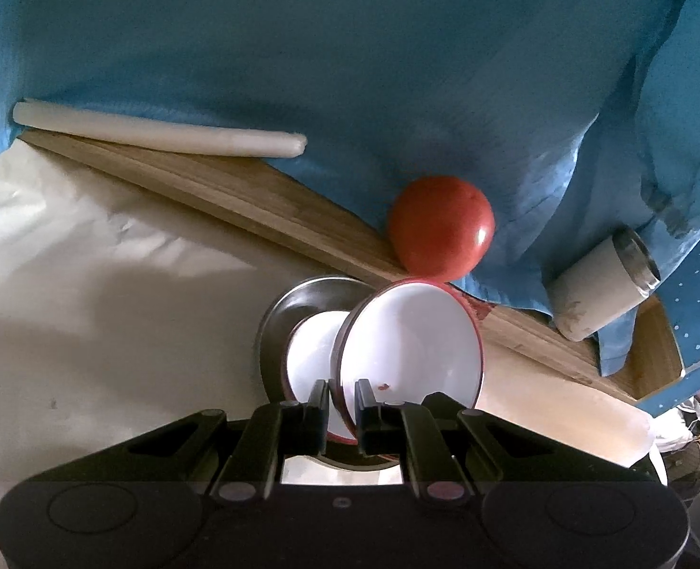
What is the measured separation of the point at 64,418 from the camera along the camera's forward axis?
5.98 inches

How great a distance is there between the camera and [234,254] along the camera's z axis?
0.864 ft

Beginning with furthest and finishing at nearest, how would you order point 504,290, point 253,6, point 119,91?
point 504,290 > point 119,91 > point 253,6

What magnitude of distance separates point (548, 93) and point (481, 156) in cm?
6.8

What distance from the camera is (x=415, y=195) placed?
0.720 feet

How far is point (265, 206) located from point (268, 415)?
0.536 ft

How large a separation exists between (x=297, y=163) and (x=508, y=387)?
272 millimetres

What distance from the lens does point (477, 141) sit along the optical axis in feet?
0.70

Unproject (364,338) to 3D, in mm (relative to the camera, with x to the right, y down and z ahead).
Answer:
(7, 27, 177)

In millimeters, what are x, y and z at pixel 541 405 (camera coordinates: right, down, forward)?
(193, 118, 304)

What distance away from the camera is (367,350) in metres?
0.18

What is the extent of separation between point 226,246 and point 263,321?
9.6 centimetres

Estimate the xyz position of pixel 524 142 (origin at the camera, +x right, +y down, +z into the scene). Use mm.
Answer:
(112, -92, 196)

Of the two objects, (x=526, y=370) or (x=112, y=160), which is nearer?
(x=112, y=160)

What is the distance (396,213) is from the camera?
0.749ft

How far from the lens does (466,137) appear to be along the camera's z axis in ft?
0.70

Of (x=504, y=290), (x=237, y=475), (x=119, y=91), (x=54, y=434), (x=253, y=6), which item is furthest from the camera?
(x=504, y=290)

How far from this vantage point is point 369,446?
0.10 meters

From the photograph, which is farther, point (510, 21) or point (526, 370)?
point (526, 370)

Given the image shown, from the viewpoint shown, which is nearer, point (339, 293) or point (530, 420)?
point (339, 293)

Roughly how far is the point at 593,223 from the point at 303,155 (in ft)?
0.84

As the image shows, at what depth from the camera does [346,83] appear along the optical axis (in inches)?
8.46

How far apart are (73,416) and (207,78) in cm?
24.2
